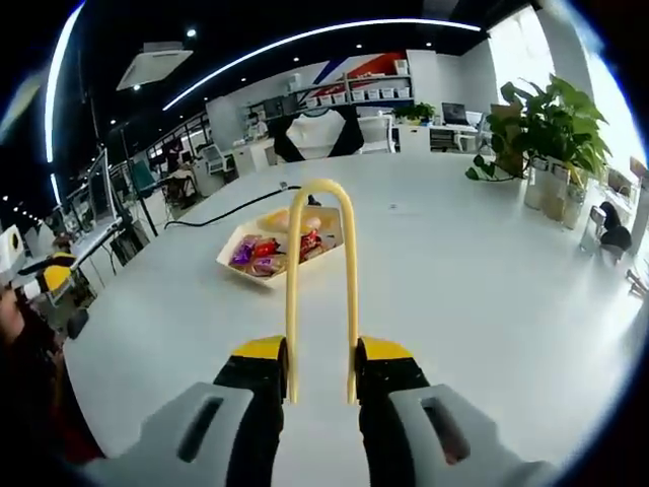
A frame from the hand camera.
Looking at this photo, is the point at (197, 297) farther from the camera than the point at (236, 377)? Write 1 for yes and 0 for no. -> 1
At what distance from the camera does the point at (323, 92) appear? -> About 4.05 meters
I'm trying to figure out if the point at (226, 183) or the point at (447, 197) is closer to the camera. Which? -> The point at (447, 197)
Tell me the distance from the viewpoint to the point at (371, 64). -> About 3.42 meters
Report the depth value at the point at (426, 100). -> About 3.34 meters
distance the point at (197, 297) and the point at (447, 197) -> About 0.53 meters
